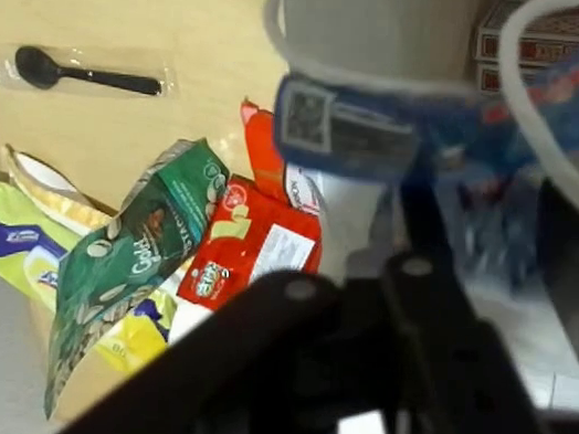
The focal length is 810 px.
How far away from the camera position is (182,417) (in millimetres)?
98

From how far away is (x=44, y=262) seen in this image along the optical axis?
2.461 ft

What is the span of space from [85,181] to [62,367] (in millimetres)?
212

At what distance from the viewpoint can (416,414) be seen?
0.089m

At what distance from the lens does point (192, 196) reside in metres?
0.617

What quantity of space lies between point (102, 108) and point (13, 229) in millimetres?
151

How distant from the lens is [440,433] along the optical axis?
8.6 centimetres

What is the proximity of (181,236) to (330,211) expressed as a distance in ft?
1.507

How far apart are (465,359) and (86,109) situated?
613 millimetres

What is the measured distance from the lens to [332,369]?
0.318ft

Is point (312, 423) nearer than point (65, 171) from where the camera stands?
Yes

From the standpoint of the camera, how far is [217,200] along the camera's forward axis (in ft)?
2.076

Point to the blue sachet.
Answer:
(351,133)

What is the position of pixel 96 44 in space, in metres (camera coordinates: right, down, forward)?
(-0.149, -0.134, 0.633)

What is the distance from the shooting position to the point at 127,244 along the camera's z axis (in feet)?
1.773

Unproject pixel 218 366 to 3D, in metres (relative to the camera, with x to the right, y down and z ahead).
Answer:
(-0.009, 0.019, 0.107)

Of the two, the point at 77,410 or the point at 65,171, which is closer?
the point at 77,410
